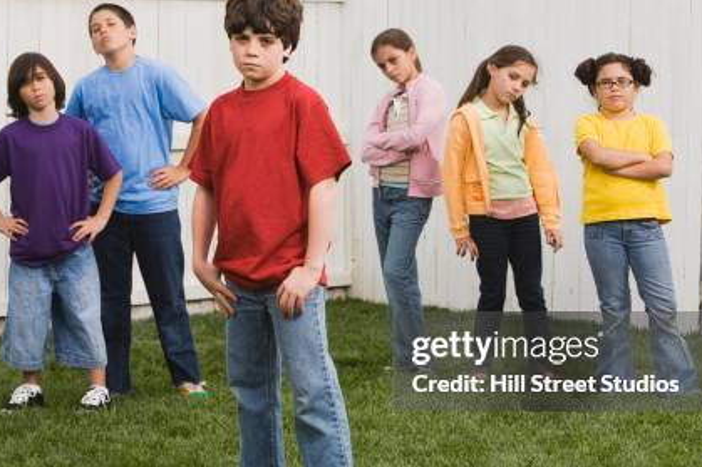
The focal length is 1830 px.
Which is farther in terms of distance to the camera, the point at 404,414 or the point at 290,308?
the point at 404,414

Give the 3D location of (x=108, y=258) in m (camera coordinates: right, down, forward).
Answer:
(-1.09, 0.11, 8.20)

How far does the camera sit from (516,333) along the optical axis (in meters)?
9.22

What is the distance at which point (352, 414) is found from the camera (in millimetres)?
7568

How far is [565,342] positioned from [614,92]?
1.70 metres

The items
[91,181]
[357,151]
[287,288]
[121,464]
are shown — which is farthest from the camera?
[357,151]

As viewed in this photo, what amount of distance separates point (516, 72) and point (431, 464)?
7.24 feet

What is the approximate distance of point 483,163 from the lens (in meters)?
8.16

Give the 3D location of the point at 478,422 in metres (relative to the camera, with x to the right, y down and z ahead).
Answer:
(0.51, 0.76, 7.40)

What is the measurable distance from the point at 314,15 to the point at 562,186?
2.15 metres

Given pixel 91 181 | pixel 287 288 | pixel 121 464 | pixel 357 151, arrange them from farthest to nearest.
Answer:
pixel 357 151 → pixel 91 181 → pixel 121 464 → pixel 287 288

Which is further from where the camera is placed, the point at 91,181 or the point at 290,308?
the point at 91,181

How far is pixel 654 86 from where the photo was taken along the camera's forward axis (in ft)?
32.5

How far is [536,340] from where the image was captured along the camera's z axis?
857cm

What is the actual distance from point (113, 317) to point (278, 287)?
2824 mm

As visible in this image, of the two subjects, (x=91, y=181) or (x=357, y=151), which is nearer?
(x=91, y=181)

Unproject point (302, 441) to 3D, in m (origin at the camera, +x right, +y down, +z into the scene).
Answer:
(-0.15, 0.64, 5.61)

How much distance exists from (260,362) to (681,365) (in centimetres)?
290

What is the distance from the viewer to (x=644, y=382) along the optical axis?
26.9 feet

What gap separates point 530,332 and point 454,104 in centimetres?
272

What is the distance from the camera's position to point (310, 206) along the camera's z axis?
5507mm

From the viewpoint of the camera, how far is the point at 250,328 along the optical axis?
5.67m

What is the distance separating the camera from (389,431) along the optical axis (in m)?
7.26
